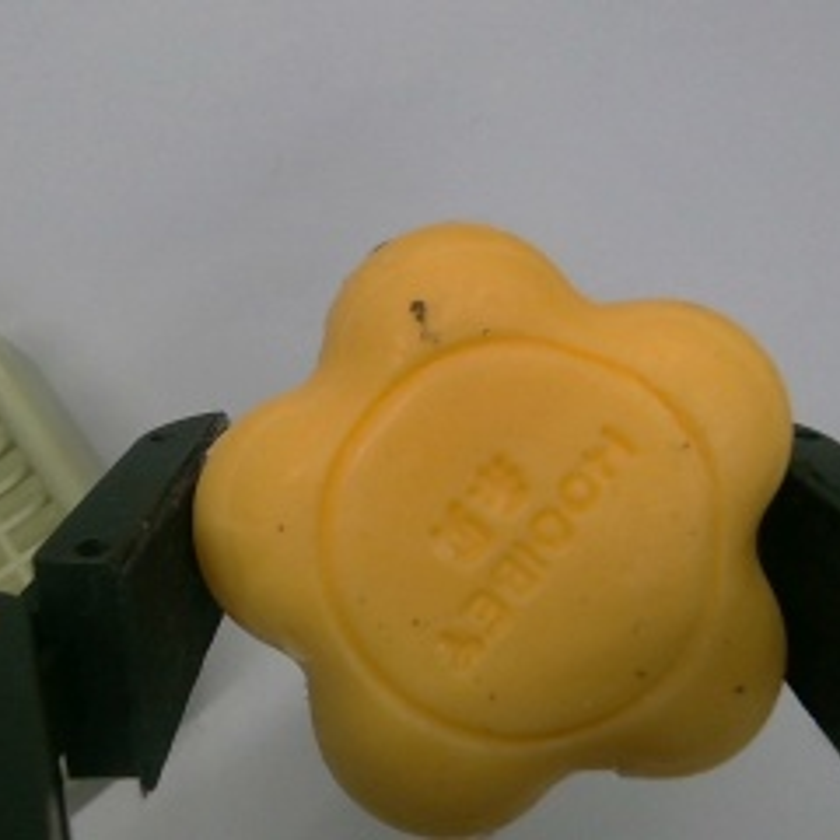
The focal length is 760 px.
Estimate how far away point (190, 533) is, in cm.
8.1
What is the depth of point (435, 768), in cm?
6.9
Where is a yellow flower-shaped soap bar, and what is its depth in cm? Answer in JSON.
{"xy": [481, 505], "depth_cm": 6.9}
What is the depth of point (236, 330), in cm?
21.7
